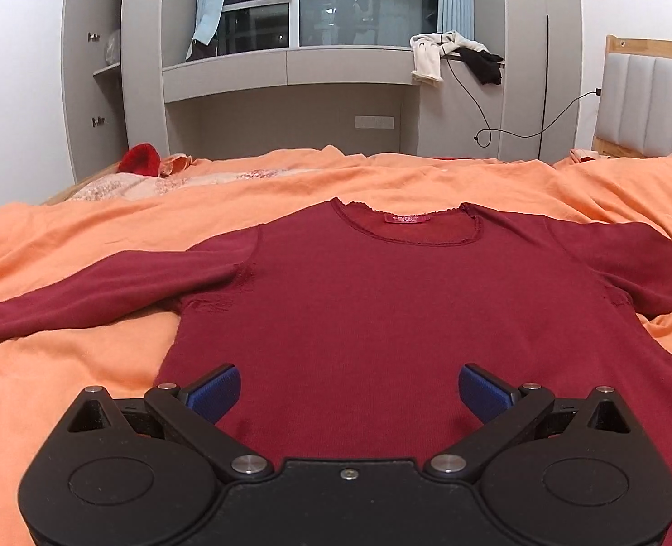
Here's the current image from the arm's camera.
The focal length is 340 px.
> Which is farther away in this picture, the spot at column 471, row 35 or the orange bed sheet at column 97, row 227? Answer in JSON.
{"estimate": "spot at column 471, row 35"}
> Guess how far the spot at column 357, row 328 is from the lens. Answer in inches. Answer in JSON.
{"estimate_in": 9.5}
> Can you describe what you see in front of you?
A dark red long-sleeved top is spread out on a bed with orange bedding, with my black gripper in front of it and grey cabinets, a window and a padded headboard in the background.
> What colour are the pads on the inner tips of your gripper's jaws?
Dark blue
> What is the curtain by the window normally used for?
It is used to cover the window to block light and give privacy.
